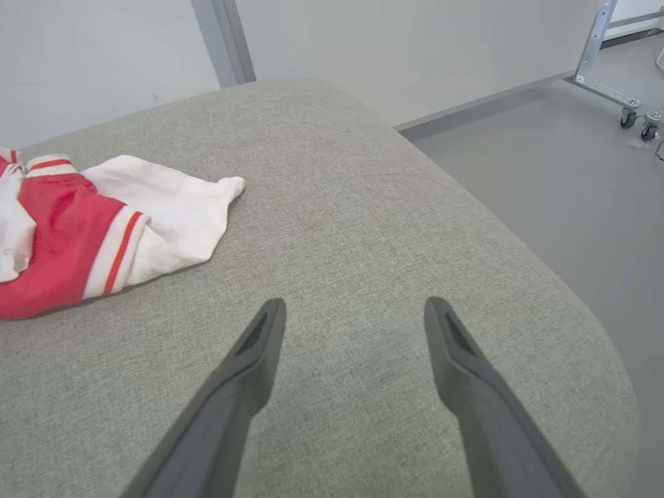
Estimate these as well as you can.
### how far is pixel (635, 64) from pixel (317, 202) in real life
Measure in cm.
157.3 cm

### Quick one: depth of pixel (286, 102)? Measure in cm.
36.4 cm

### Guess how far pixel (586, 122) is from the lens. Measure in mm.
961 mm

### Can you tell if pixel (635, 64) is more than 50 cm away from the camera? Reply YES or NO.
YES

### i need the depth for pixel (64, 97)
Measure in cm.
46.0 cm

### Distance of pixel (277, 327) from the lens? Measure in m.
0.092 m

